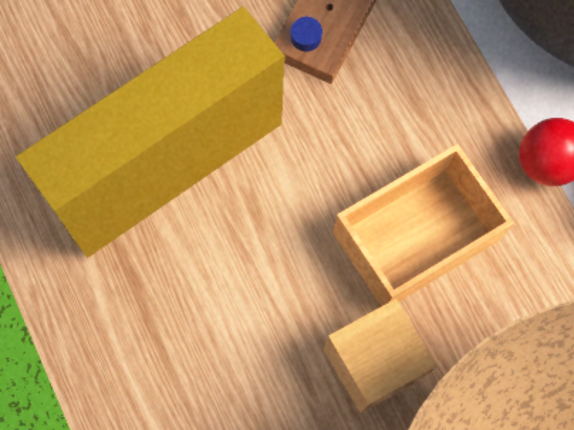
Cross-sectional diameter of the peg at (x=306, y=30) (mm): 19 mm
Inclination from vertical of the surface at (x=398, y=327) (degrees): 90 deg
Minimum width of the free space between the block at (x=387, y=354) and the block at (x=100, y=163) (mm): 127 mm
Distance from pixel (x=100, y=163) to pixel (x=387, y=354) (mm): 178 mm
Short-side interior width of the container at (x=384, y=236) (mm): 50 mm
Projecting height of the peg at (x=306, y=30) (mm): 8 mm
